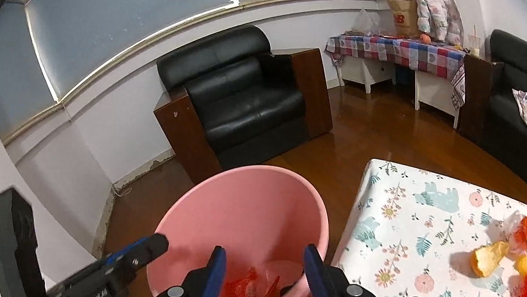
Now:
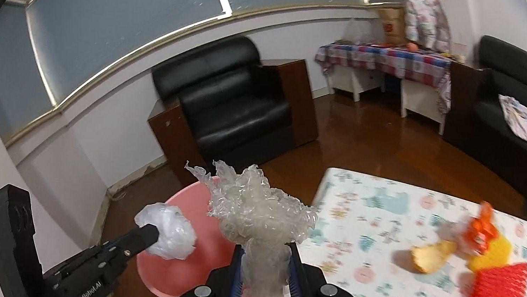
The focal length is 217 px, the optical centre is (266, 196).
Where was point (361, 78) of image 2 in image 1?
[372, 70]
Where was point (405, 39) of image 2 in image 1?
[417, 30]
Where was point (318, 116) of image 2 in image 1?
[330, 108]
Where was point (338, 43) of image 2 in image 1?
[348, 34]
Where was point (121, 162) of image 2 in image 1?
[126, 157]
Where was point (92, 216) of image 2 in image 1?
[97, 213]
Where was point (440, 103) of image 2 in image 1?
[455, 95]
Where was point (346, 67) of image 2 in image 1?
[357, 59]
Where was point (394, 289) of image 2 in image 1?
[454, 296]
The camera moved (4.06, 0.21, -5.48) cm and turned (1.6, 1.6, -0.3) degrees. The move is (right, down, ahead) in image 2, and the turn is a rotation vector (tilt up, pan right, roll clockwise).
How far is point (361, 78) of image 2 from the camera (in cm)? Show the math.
Match in image 1: (372, 70)
Lens distortion: too large to triangulate
Depth by eye ≈ 161.3 cm
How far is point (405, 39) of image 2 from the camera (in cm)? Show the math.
Match in image 1: (417, 30)
Lens distortion: too large to triangulate
Depth by eye ≈ 106.9 cm
